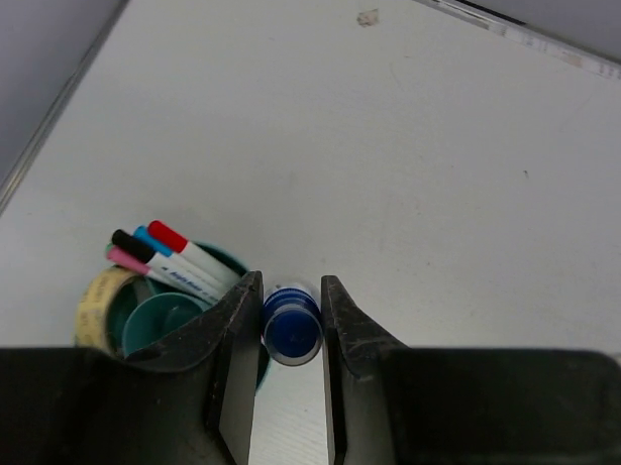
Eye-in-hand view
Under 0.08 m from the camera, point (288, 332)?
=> Nope
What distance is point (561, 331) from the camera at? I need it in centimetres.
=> 42.2
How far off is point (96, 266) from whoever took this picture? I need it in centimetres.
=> 39.4
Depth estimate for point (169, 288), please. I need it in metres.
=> 0.322
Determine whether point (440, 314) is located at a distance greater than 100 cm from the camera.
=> Nope
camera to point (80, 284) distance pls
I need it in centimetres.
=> 38.9
